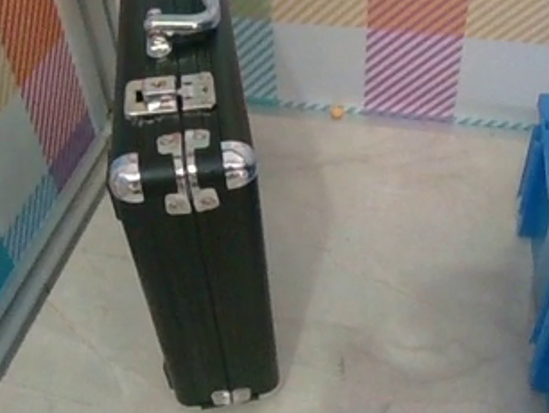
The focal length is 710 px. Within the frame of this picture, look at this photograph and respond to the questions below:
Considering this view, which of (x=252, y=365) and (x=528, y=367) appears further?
(x=528, y=367)

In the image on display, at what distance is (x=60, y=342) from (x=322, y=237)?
8.07 inches

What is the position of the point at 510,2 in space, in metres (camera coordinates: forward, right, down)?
(0.580, 0.202, -0.175)

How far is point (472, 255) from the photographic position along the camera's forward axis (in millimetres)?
536

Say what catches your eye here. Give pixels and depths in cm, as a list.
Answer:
- black case [187,205]: 31.7 cm

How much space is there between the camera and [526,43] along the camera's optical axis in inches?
23.71

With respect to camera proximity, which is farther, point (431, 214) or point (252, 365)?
point (431, 214)

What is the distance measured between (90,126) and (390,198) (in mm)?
323

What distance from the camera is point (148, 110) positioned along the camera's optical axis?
33.0 centimetres

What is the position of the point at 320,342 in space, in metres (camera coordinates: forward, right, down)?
(0.492, 0.033, 0.094)

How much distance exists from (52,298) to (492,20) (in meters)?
0.423

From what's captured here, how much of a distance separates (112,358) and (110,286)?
0.208 ft

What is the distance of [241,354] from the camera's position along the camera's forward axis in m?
0.410

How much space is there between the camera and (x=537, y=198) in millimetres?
510

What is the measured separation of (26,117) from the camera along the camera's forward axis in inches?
24.19

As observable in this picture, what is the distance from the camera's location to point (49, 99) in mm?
646

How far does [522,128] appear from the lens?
0.659m

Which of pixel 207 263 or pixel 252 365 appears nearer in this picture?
pixel 207 263
